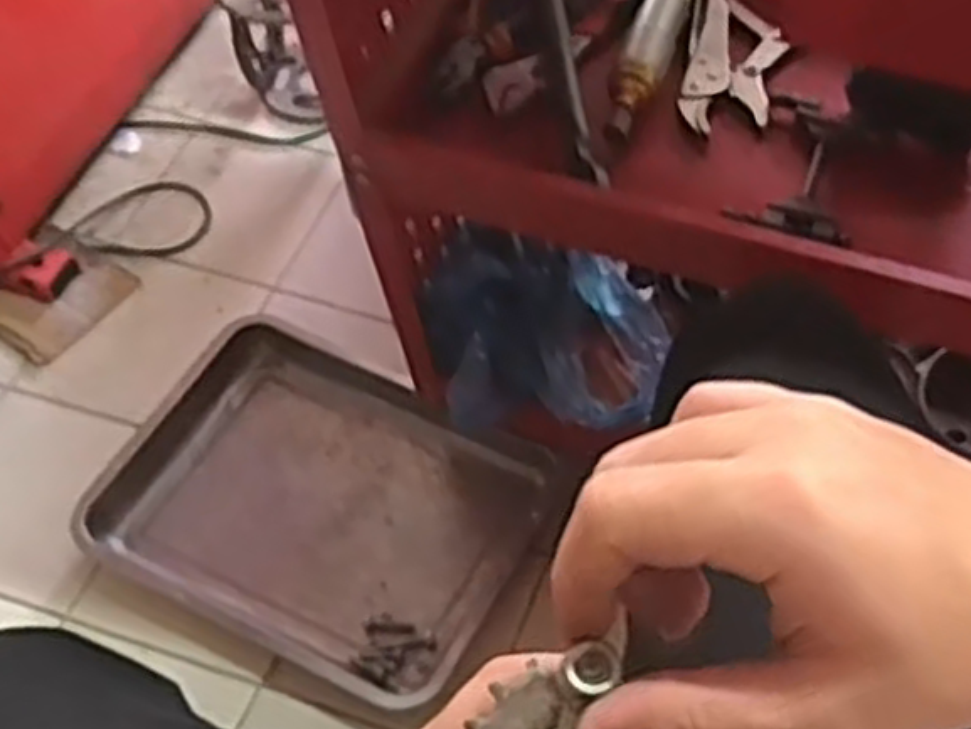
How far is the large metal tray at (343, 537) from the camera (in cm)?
112.6
